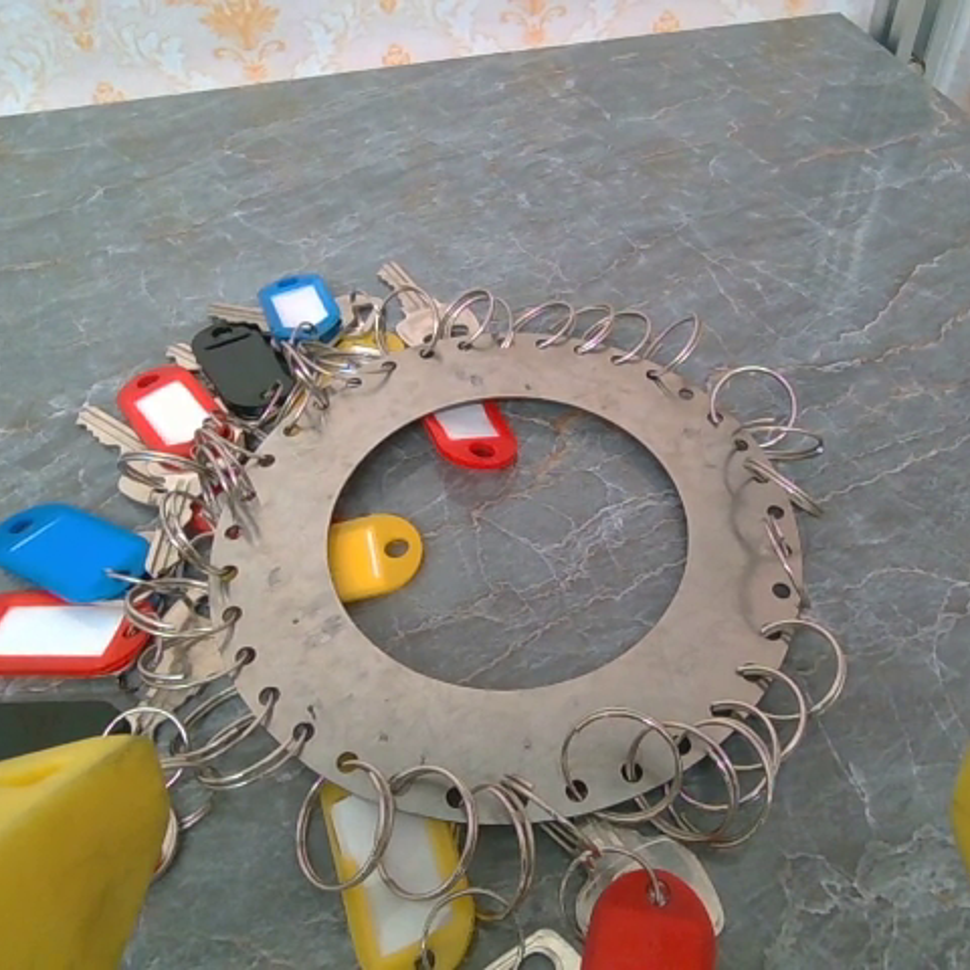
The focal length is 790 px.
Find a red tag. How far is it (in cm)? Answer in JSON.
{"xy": [471, 435], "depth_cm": 21.4}
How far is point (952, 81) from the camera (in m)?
0.41
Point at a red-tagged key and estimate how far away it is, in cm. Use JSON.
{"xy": [637, 934], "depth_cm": 13.4}
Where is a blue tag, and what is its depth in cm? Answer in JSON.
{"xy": [57, 546], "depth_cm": 19.2}
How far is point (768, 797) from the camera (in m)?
0.15
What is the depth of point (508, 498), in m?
0.21
